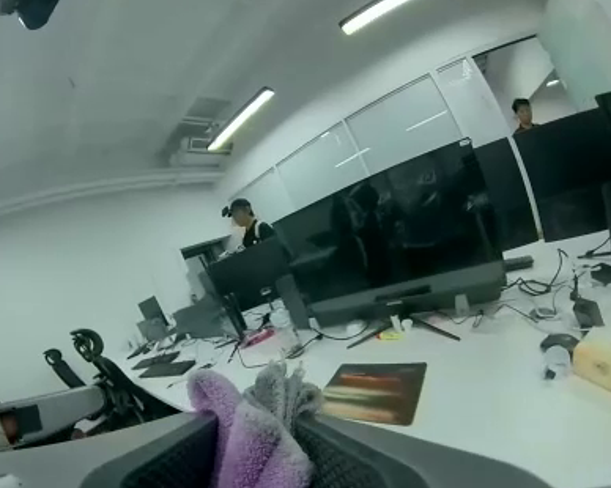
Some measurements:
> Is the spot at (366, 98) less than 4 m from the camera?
yes
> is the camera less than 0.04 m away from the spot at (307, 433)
no
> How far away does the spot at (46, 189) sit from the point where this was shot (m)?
1.85 m
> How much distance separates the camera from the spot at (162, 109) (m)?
2.67 m
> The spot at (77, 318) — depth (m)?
1.98 m
